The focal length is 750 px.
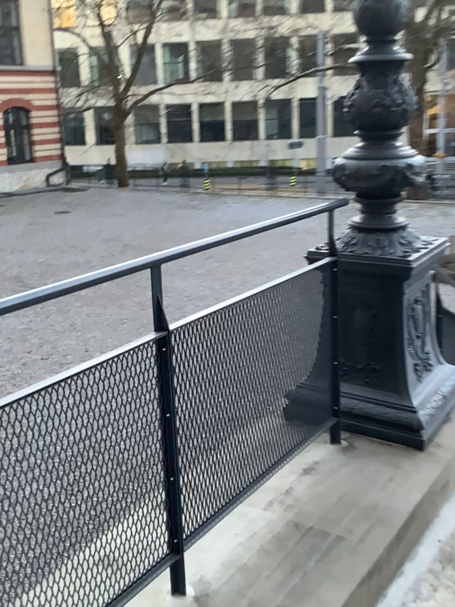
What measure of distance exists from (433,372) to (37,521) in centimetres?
215

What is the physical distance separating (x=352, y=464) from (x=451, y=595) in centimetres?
63

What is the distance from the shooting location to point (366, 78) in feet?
9.64

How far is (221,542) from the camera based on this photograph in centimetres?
247

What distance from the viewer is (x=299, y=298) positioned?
275 centimetres

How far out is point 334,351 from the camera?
120 inches

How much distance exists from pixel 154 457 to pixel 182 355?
296 millimetres

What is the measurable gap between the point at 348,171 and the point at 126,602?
1.80 m

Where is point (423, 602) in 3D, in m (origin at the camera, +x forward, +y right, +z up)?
(2.41, 0.61, -0.93)

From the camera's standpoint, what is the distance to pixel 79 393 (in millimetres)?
1824

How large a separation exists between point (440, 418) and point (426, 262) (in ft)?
2.25

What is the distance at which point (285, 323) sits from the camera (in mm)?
2678

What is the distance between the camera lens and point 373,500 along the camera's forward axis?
270cm

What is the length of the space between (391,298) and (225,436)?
107 cm

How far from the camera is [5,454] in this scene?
164 centimetres

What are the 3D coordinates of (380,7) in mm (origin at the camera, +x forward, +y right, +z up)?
(2897, 607, 1168)

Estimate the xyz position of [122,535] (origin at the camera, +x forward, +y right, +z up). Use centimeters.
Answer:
(205, -28, -62)

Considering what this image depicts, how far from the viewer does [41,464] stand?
68.4 inches
